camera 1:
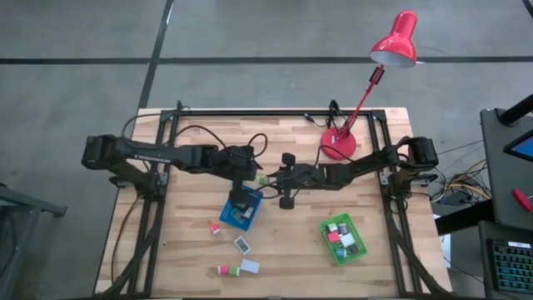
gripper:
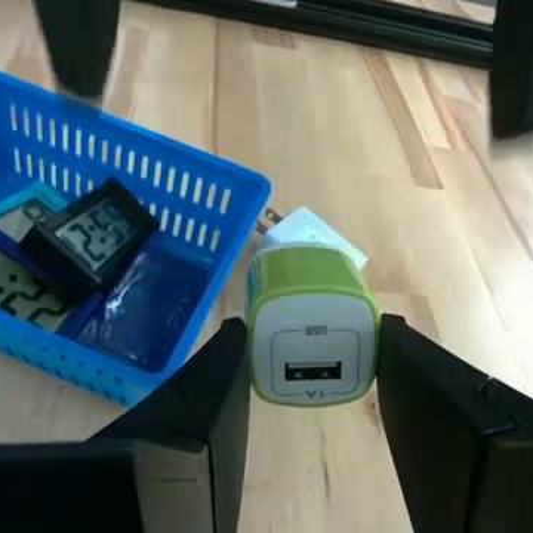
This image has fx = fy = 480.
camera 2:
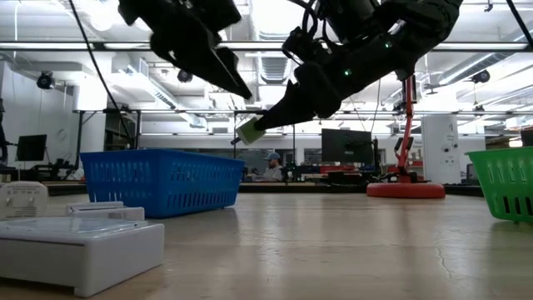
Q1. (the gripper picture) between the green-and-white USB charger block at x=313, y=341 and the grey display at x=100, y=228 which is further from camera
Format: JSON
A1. {"result": "grey display"}

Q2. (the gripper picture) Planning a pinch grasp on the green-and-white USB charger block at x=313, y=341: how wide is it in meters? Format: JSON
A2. {"result_m": 0.027}

